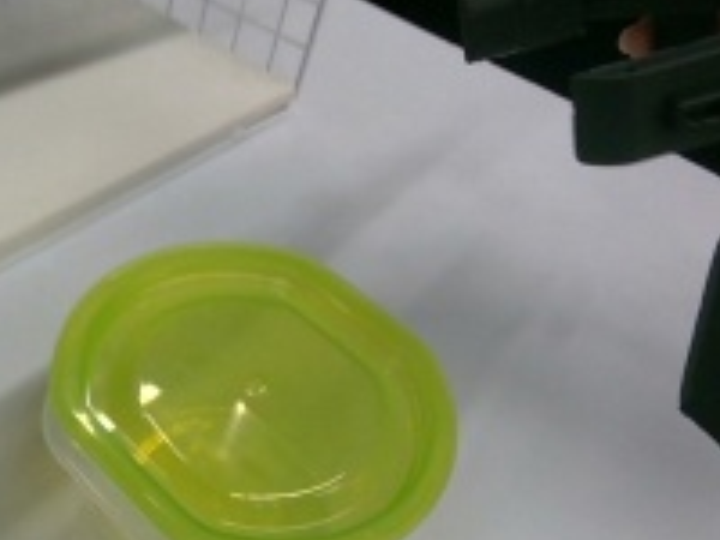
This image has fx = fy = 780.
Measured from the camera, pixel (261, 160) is 15.6 inches away.
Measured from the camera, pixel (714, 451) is 13.6 inches away.
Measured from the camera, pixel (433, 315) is 13.9 inches away.
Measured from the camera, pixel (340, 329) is 9.3 inches away.
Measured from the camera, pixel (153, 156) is 13.6 inches away.
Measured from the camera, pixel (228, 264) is 9.3 inches away.
